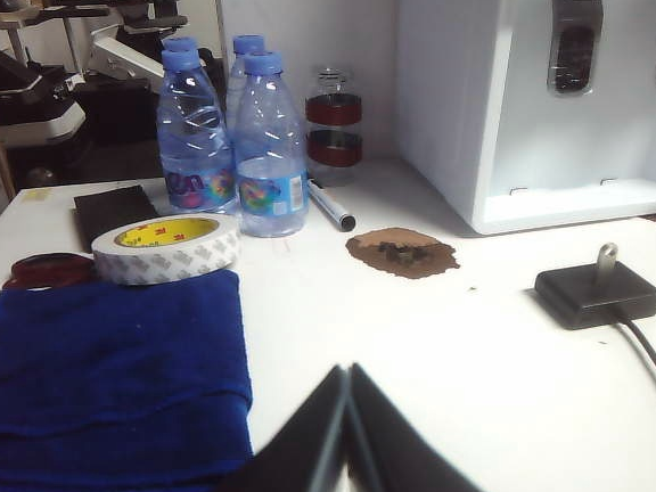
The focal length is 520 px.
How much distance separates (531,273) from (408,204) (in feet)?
0.512

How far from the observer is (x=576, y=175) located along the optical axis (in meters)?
0.525

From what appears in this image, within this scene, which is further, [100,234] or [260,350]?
[100,234]

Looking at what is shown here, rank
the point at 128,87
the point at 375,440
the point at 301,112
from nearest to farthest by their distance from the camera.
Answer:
the point at 375,440, the point at 301,112, the point at 128,87

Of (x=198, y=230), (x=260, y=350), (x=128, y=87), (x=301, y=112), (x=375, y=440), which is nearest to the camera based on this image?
(x=375, y=440)

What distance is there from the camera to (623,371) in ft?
1.022

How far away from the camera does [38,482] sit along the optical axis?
0.789 ft

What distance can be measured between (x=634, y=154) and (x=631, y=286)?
237 millimetres

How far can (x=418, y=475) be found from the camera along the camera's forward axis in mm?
64

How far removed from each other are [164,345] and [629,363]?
0.946 feet

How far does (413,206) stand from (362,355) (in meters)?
0.230

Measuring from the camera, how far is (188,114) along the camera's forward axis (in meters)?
0.478

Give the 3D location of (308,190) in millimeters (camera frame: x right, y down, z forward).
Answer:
(-19, -53, 500)

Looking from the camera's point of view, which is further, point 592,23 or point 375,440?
point 592,23

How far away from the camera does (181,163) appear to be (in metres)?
0.496

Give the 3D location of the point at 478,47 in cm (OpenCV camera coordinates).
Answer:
(12.3, -16.2, 42.2)

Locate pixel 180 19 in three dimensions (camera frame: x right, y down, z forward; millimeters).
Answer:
(-736, -1132, 2642)

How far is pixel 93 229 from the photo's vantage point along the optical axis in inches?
19.56

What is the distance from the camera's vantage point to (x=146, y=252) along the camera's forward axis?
39.6 centimetres

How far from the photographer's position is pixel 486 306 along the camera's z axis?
373 mm

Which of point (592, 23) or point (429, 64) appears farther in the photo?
point (429, 64)

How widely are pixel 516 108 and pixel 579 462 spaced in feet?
1.012

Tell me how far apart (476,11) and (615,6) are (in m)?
0.115
